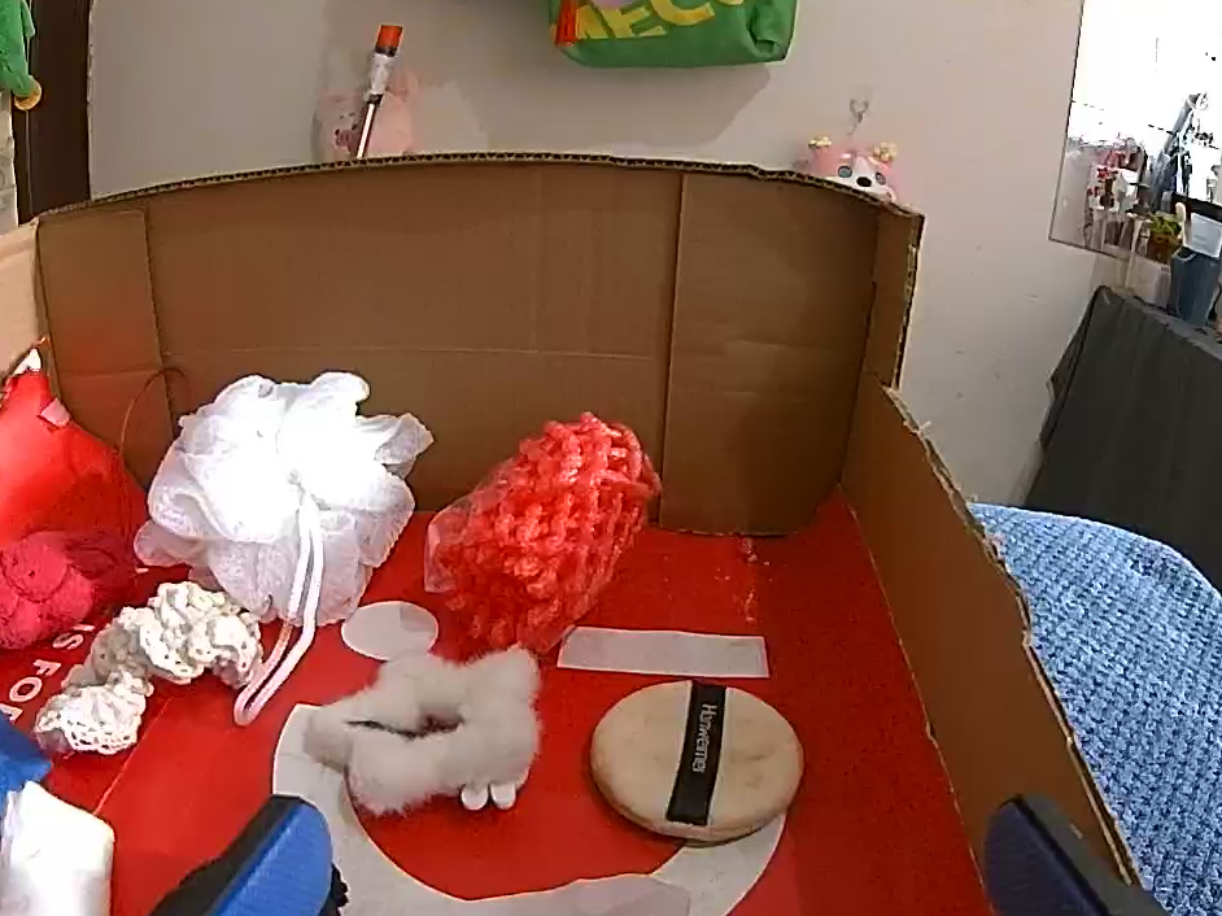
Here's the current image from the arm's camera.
If the crumpled white tissue gets picked up only if it is not closer to the camera than the red knit ball, does the crumpled white tissue get picked up?
Answer:
no
From the viewpoint of someone standing in front of the camera but facing toward the lens, on which side, right or left, does the round powder puff sit relative to the crumpled white tissue?
Answer:
left
To set a sponge in the opposite half of the image from the red knit ball, should the robot put it in the left or right half?
Answer:
right
Which of the two gets the smaller horizontal pixel coordinate, the round powder puff or the crumpled white tissue?
Answer:
the crumpled white tissue
Turning the camera which way, right or left, would fail to move the cream crochet scrunchie toward the centre of the frame?
Answer:
right
Suppose a depth sensor's output is colored so far things are bright and near things are dark. Which of the crumpled white tissue or the red knit ball shows up darker?
Answer:
the crumpled white tissue
